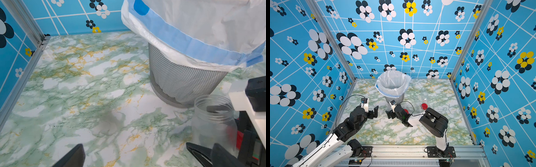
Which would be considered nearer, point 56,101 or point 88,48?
point 56,101

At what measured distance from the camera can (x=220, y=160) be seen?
3.18 inches

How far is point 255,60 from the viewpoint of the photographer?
0.190m

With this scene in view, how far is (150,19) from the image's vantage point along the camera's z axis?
0.179m

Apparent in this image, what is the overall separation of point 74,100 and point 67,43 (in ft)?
0.880

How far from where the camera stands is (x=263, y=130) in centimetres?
14.5

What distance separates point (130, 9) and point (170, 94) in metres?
0.207

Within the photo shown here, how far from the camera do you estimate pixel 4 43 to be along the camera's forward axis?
425mm

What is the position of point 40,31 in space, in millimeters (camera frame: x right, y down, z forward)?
(-375, -200, 562)

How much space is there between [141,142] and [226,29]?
10.55 inches

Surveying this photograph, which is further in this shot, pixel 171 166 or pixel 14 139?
pixel 14 139

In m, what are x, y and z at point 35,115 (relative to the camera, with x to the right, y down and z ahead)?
(-0.257, 0.079, 0.375)

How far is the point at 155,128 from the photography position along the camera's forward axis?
0.326 m

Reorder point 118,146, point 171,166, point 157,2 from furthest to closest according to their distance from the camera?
point 118,146
point 171,166
point 157,2

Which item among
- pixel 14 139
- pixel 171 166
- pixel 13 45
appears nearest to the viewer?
pixel 171 166

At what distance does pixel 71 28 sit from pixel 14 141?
41.5 centimetres

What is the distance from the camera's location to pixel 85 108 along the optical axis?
0.374m

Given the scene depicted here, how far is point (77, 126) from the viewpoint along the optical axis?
0.347m

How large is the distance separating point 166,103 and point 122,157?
0.167 metres

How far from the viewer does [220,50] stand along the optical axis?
170 millimetres

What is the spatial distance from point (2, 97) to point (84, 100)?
0.770ft

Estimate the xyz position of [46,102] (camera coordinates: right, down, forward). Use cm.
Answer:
(-24.3, 4.9, 39.5)

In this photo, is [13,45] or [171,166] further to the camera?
[13,45]
